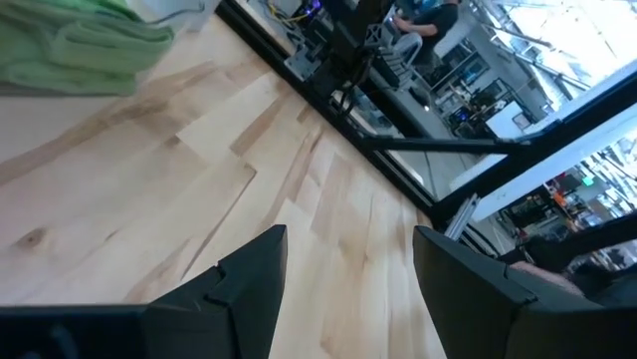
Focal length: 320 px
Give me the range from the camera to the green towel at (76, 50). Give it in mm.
219 millimetres
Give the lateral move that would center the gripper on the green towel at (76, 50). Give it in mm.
179 millimetres left
